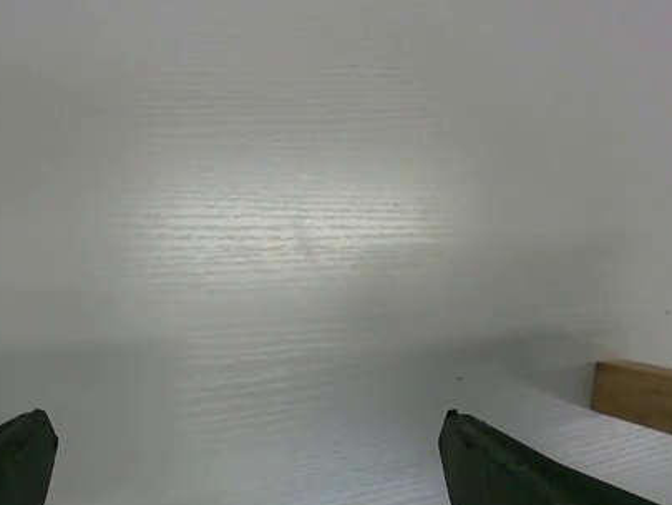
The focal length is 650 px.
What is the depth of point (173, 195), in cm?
28.0
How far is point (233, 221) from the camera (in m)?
0.291
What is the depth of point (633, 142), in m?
0.359
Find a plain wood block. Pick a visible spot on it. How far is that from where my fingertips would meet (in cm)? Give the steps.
Where the fingertips would meet: pixel (243, 425), depth ≈ 14.9 cm
Plain wood block: pixel (671, 401), depth ≈ 32.7 cm
Ahead = object depth − fingertip depth = 32.7 − 14.9 = 17.8 cm
Right of the fingertips ≈ 20.8 cm
Down from the fingertips ≈ 1.0 cm
Distance = √(ahead² + right² + down²) = √(17.8² + 20.8² + 1.0²) = 27.4 cm
